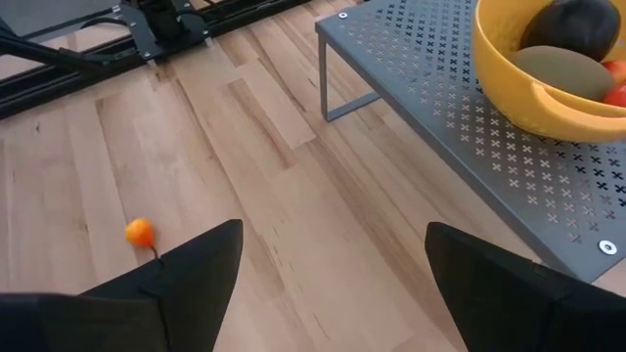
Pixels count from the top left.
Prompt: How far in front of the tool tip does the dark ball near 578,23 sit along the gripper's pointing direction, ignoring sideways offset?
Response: The dark ball near 578,23 is 14.7 cm ahead.

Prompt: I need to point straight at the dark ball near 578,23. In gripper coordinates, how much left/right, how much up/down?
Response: It's 17.6 cm to the right and 8.0 cm up in the gripper's frame.

